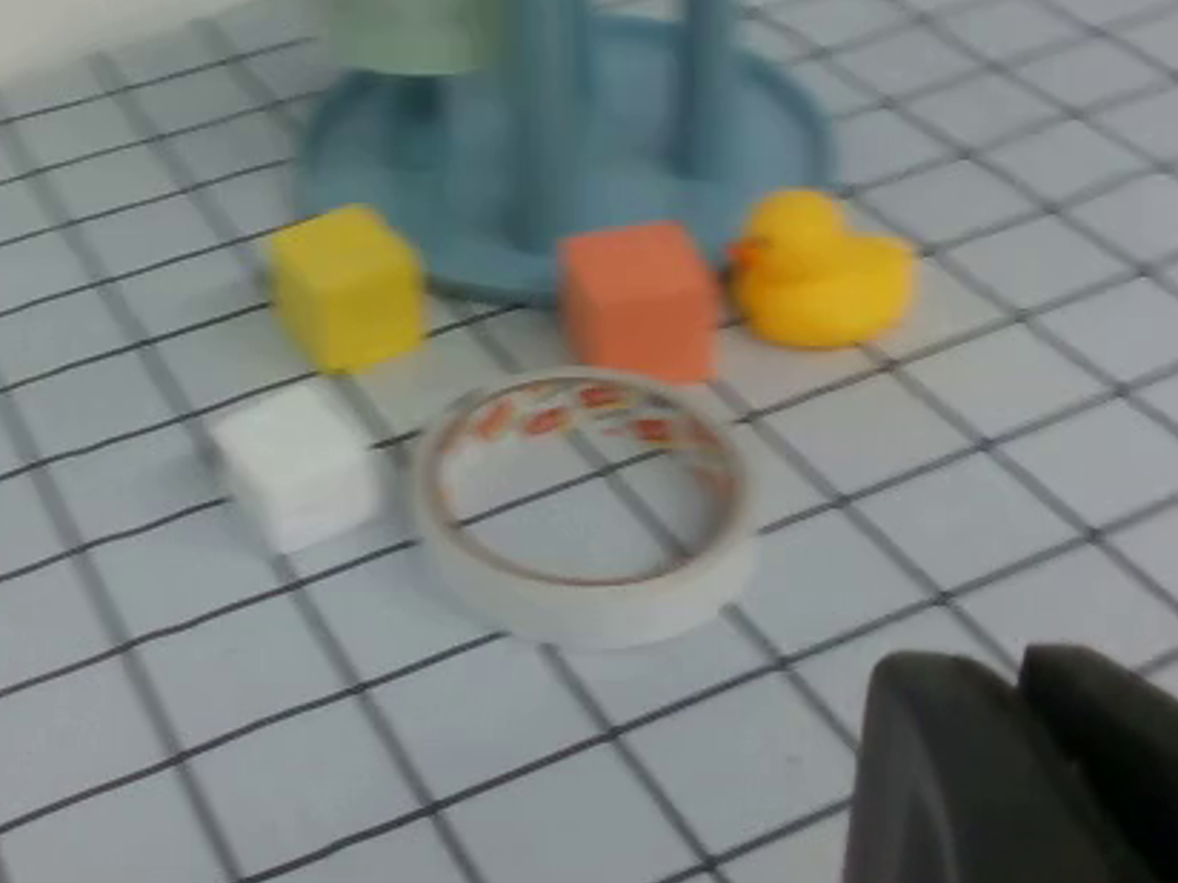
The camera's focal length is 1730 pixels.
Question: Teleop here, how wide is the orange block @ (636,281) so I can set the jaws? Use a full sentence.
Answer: Side to side, the width of the orange block @ (636,281) is about 4.1 cm.

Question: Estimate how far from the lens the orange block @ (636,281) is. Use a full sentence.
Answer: From where the picture was taken, the orange block @ (636,281) is about 46.2 cm away.

